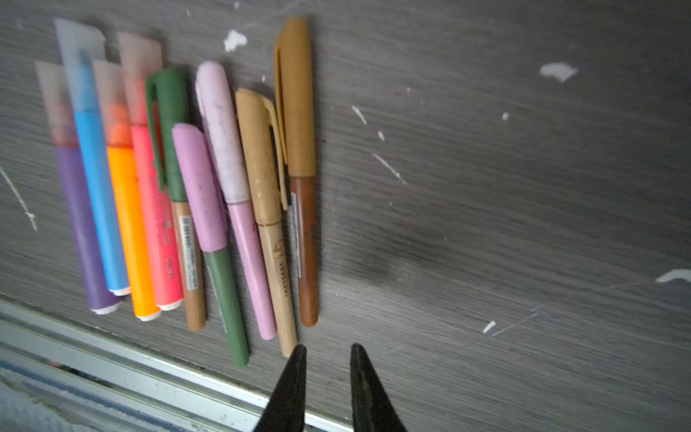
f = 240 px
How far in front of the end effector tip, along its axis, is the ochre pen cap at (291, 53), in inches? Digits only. 2
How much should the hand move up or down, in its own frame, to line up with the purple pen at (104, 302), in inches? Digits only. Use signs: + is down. 1
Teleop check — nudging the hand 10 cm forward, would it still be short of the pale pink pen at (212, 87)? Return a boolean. false
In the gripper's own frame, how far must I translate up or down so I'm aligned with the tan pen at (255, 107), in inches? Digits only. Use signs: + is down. -3
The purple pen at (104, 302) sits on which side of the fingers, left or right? left
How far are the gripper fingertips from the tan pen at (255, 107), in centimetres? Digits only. 10
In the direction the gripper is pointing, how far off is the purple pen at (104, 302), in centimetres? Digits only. 5
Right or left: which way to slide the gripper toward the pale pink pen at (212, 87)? left
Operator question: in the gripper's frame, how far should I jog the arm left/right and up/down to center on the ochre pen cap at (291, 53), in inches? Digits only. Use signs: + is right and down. -1, -4
